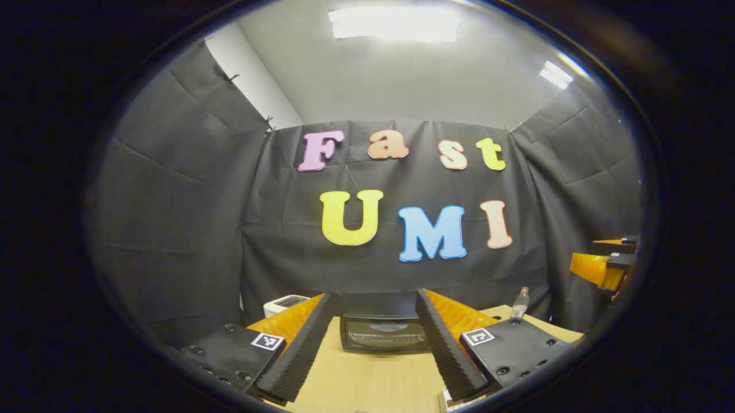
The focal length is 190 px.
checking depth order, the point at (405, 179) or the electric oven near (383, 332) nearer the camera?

The electric oven near (383, 332).

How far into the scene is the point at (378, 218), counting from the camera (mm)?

Approx. 960 mm.

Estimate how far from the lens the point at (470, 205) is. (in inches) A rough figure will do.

Approx. 37 in.

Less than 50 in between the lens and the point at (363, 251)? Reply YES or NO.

YES.

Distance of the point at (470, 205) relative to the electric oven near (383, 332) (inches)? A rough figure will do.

Approx. 35 in.

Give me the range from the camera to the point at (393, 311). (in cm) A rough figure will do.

Approx. 53 cm.

